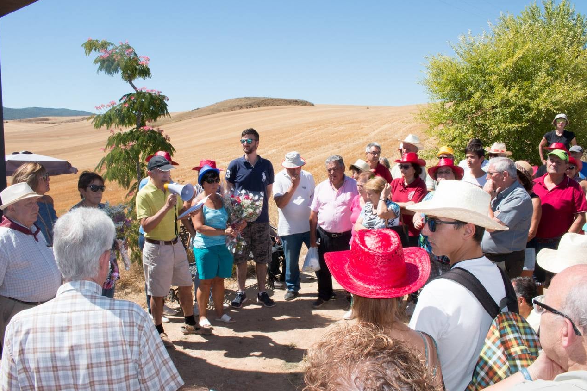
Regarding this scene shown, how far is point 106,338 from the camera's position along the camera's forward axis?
6.10 feet

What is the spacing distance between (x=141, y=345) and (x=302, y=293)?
4510 mm

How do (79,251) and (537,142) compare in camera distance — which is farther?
(537,142)

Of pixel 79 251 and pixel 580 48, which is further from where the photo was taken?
pixel 580 48

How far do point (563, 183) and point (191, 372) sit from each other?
4.77 m

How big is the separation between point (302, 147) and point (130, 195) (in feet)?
70.3

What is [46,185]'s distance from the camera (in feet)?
12.8

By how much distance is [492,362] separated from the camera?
2.07m

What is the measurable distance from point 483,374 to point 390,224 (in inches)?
118

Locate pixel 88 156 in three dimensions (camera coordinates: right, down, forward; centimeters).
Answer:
(-1996, -379, 4189)

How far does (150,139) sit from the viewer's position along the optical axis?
6.92 metres

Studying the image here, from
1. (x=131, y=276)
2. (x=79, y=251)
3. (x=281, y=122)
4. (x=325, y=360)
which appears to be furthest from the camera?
(x=281, y=122)

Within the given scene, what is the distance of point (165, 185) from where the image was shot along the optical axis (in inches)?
179

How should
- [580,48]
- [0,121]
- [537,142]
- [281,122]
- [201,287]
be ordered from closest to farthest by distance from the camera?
[0,121], [201,287], [537,142], [580,48], [281,122]

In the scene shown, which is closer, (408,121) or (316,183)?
(316,183)

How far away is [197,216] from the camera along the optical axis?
4911 millimetres

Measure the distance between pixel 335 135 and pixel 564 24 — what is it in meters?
16.0

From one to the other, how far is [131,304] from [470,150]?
506 centimetres

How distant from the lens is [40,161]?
5424 millimetres

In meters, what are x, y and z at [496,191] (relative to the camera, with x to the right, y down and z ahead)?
(2.22, -0.05, 4.75)

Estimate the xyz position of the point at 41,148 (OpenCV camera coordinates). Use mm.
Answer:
(-30325, -5696, 51752)

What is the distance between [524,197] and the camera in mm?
4337

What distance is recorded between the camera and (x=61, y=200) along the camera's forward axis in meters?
23.0
